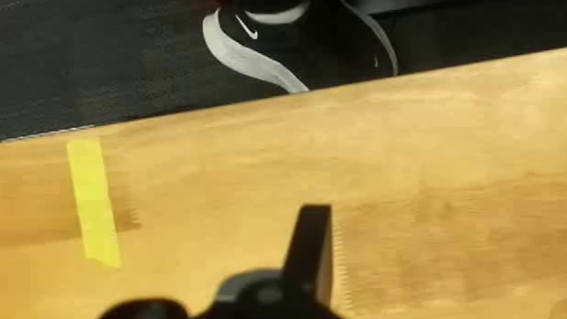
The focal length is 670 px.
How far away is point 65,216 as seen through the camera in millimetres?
488

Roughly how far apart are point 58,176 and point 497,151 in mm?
298

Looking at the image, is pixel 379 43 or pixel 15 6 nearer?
pixel 379 43

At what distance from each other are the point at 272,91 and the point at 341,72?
0.628 feet

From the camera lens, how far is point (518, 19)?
112.0 cm

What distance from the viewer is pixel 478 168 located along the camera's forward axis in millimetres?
409

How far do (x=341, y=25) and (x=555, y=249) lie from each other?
2.336 ft

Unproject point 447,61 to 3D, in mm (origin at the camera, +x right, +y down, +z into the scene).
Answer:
(291, -174, 1160)

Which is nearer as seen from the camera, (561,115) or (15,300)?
(561,115)

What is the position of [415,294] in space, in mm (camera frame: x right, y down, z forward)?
(85, 87, 424)

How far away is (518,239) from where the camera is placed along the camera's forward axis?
404 mm

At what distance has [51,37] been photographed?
1360mm

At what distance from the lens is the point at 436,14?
3.803ft

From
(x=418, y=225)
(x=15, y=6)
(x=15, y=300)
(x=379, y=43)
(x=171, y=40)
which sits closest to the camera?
(x=418, y=225)

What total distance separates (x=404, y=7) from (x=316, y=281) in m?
1.082

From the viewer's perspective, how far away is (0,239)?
19.79 inches

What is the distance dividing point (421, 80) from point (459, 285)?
133mm

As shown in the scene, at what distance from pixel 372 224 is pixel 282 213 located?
0.060m

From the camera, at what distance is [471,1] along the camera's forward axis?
3.700 feet

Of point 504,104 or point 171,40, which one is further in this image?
point 171,40

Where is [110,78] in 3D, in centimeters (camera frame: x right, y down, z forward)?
(-32.1, -15.4, 133.0)

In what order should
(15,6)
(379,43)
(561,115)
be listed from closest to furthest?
(561,115), (379,43), (15,6)

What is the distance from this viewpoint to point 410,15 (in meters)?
1.172
